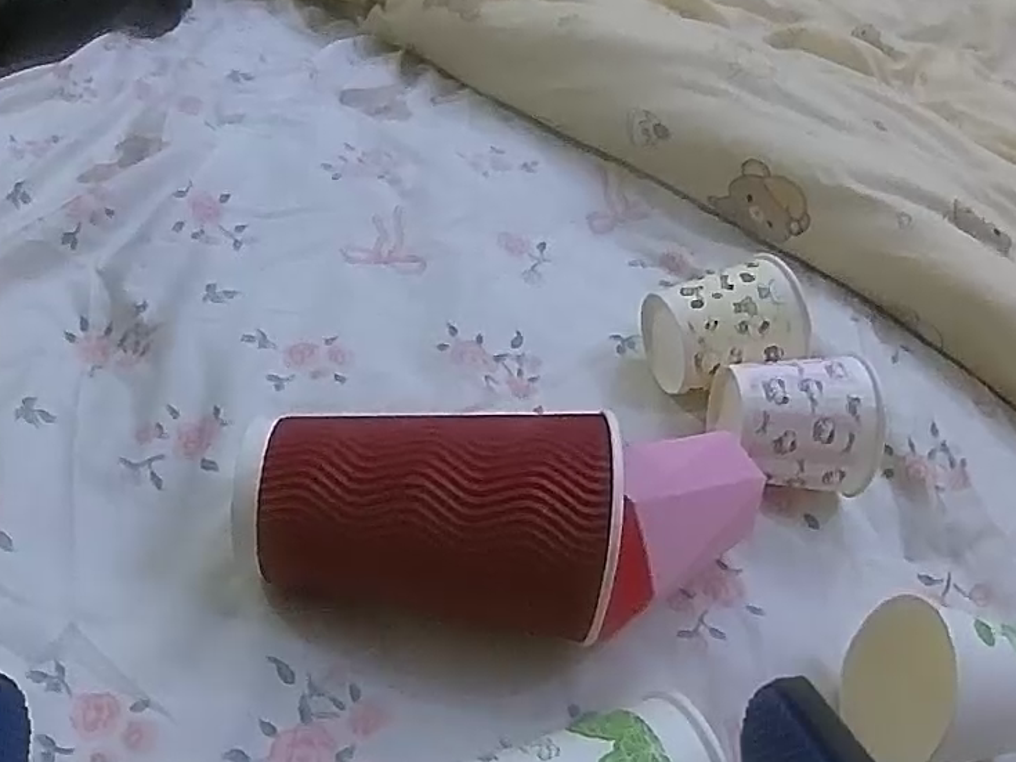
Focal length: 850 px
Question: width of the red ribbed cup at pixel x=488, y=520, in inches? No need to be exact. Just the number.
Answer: 3

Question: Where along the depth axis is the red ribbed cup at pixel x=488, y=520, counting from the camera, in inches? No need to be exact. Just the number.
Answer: 11

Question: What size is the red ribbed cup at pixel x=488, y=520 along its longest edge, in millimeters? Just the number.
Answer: 127

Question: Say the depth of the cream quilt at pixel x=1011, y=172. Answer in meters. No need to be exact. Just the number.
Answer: 0.52

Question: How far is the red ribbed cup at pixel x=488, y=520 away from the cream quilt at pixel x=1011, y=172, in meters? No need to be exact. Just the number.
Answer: 0.58

